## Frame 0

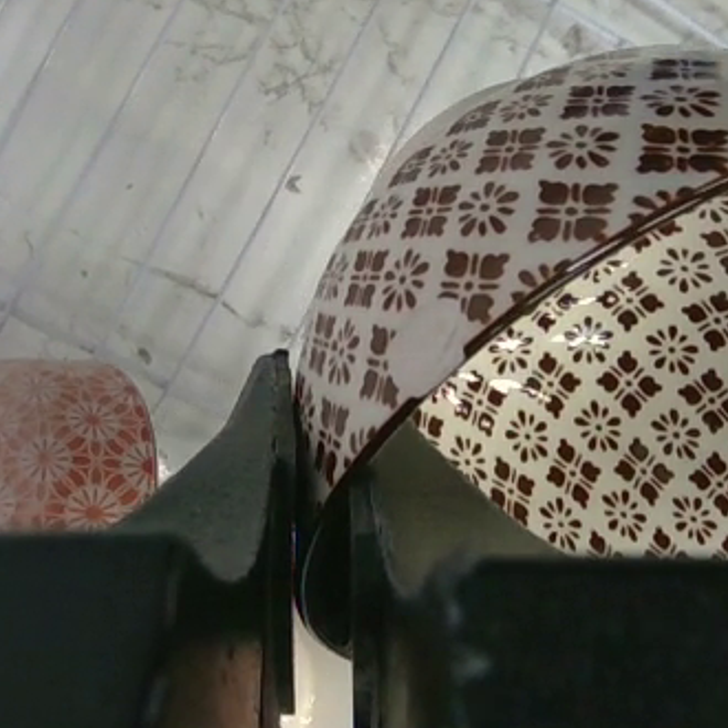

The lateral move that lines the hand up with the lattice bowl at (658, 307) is 64 mm to the right.
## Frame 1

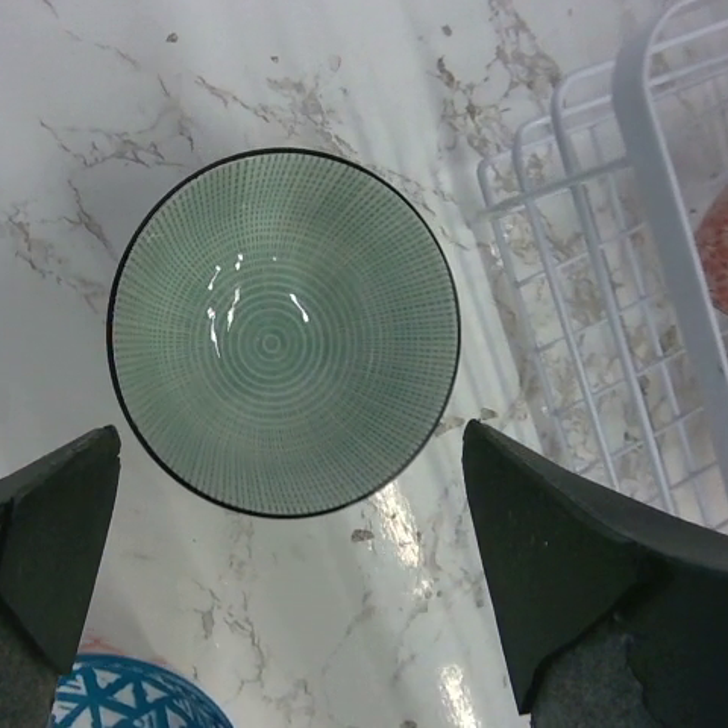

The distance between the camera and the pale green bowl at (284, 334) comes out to 228 mm.
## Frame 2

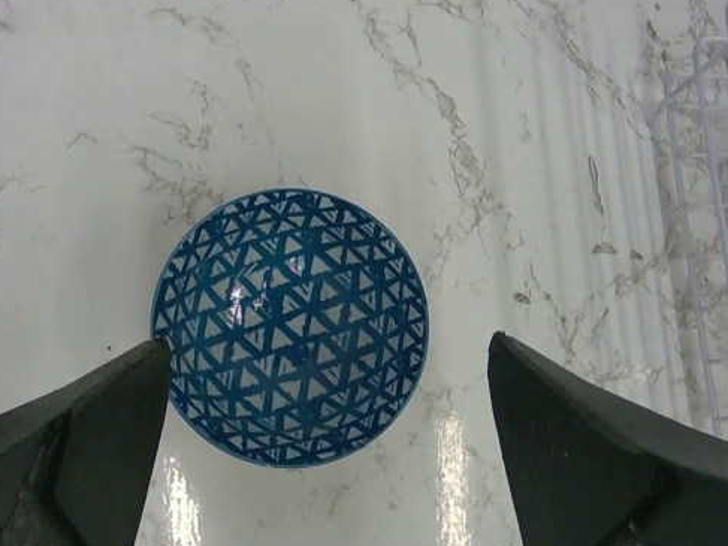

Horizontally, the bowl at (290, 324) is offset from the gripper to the left.
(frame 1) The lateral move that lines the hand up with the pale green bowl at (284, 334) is 3 mm to the left.
